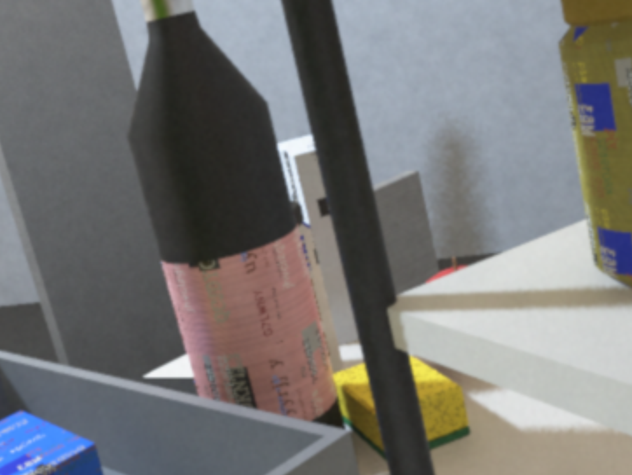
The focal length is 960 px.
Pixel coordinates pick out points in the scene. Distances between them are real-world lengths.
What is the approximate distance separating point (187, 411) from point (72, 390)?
14.2 cm

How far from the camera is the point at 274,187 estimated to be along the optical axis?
1.873 feet

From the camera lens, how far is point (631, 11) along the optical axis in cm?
30.4

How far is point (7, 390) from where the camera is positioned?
76.4 centimetres

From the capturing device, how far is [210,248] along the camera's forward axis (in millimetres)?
558

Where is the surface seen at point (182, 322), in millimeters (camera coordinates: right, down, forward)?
(-83, 52, 590)

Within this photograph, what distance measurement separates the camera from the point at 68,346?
2472 millimetres

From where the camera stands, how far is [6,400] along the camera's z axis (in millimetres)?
770

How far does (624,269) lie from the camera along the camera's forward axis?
333 mm

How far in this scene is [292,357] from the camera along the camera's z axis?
58.1cm

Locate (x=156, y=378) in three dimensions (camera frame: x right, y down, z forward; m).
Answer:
(-0.143, 0.125, 0.850)
